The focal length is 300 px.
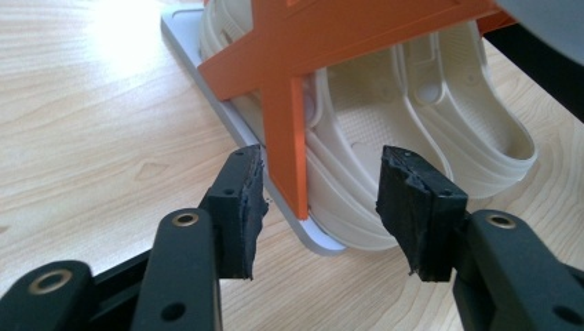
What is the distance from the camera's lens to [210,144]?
0.710 feet

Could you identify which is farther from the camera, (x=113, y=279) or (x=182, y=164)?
(x=182, y=164)

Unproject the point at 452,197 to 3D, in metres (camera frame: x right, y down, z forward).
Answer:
(0.039, 0.008, 0.072)

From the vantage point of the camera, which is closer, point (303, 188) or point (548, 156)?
point (303, 188)

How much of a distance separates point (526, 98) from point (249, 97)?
454 mm

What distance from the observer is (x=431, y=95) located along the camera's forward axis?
0.228 metres

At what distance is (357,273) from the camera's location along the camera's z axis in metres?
0.200

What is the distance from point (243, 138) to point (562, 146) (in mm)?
442

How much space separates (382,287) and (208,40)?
0.219m

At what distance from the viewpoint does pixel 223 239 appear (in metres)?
0.080

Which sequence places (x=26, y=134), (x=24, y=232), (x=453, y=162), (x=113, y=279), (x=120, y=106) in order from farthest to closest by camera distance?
(x=453, y=162), (x=120, y=106), (x=26, y=134), (x=24, y=232), (x=113, y=279)

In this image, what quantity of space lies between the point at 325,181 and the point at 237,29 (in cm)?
12.3

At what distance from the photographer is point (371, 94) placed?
0.732ft

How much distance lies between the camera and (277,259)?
0.187 m

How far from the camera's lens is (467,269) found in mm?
70

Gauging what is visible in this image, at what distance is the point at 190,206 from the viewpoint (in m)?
0.187

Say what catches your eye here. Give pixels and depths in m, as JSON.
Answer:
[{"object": "orange cross-braces", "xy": [289, 104], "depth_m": 0.158}]

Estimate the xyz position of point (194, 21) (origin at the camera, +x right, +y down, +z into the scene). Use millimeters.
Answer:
(-88, -131, 270)
